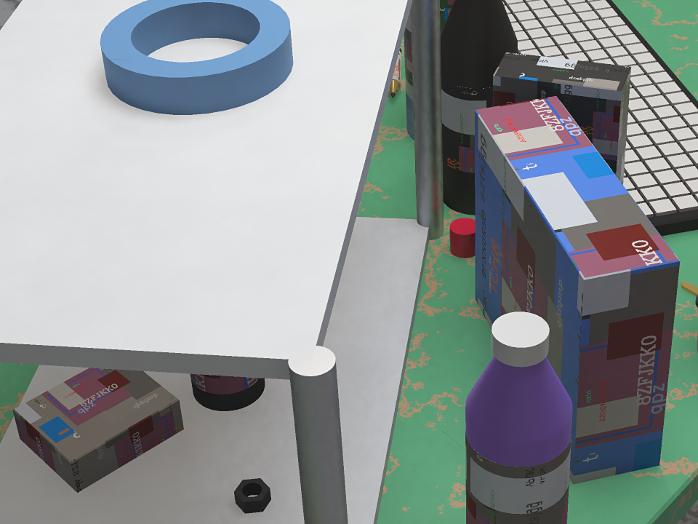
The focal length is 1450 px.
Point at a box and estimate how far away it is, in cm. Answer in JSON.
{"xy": [97, 423], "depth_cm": 92.2}
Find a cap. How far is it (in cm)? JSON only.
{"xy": [462, 237], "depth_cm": 109.9}
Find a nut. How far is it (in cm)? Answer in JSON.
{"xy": [250, 490], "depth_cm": 89.9}
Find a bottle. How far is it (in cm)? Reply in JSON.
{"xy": [518, 430], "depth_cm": 76.6}
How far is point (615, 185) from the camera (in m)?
0.889
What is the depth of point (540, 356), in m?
0.755
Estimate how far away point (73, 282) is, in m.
0.697
